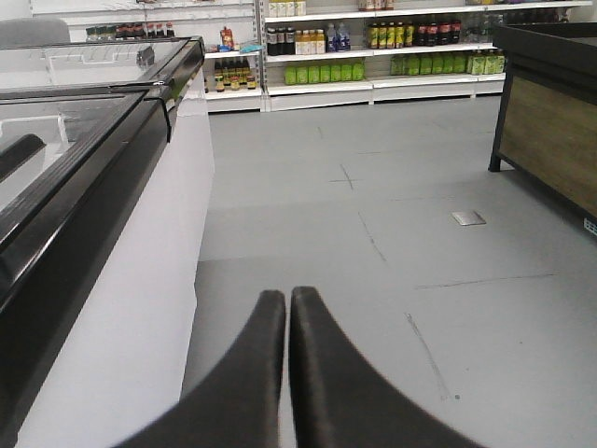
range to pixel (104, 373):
0.492 meters
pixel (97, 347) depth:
0.477 meters
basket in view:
no
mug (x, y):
not in this picture
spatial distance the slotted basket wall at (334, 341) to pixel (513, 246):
not in view
